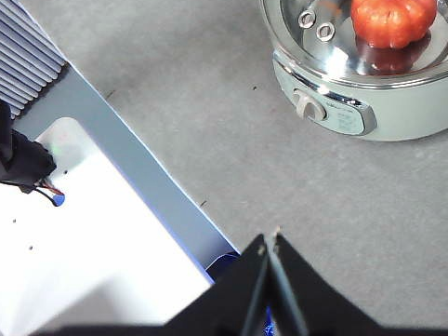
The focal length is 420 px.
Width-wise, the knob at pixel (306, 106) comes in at 3.2 centimetres.
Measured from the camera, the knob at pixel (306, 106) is 39.4 centimetres away.
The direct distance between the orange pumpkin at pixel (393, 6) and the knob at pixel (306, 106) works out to 12.5 centimetres.
